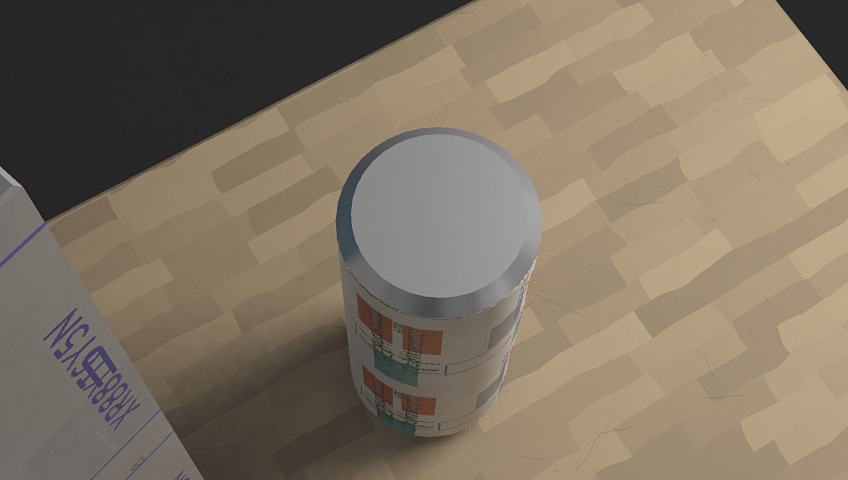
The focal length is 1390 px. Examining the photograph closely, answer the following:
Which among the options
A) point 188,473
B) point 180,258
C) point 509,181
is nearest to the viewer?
point 188,473

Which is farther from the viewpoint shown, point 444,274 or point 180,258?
point 180,258

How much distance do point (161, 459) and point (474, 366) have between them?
0.11 metres

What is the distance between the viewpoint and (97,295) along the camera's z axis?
0.48m

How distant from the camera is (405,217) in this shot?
0.35 metres

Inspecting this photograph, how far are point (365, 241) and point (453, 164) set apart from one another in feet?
0.10

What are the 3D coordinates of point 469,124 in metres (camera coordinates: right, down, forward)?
(0.017, -0.042, 0.512)

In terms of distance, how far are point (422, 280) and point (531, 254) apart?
0.03 metres

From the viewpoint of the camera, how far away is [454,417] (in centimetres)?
44.4

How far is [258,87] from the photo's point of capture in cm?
130.4

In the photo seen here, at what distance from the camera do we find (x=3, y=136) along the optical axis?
1.28 m

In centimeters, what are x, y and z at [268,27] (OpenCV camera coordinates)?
(-14.8, -20.3, 132.8)

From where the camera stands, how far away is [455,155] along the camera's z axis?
0.36m

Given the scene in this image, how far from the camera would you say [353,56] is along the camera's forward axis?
4.325 ft

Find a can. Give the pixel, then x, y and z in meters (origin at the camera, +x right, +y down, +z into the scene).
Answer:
(435, 275), at (0.003, 0.009, 0.347)

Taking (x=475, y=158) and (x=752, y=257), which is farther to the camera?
(x=752, y=257)

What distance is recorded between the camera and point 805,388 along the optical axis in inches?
18.79

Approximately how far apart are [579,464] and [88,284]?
181 millimetres
